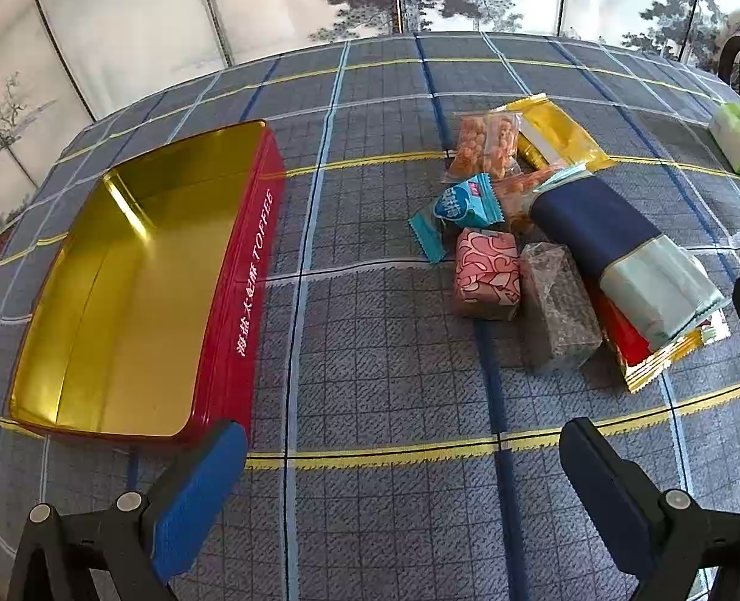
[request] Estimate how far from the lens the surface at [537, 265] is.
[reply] approximately 0.166 m
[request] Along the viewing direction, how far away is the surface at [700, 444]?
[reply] approximately 0.130 m
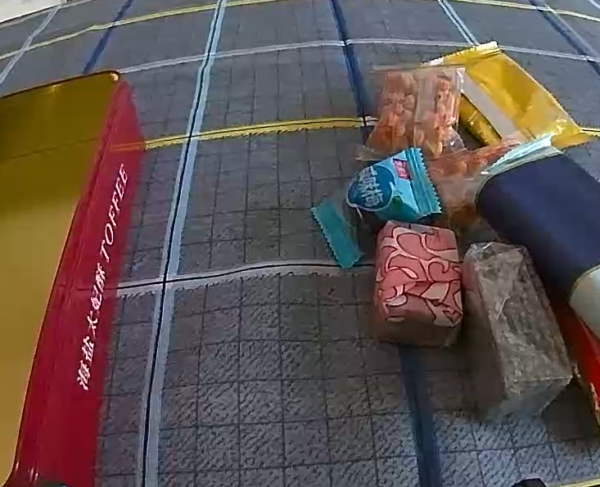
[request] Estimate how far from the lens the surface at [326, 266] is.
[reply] approximately 0.221 m
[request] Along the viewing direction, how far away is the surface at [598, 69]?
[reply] approximately 0.349 m
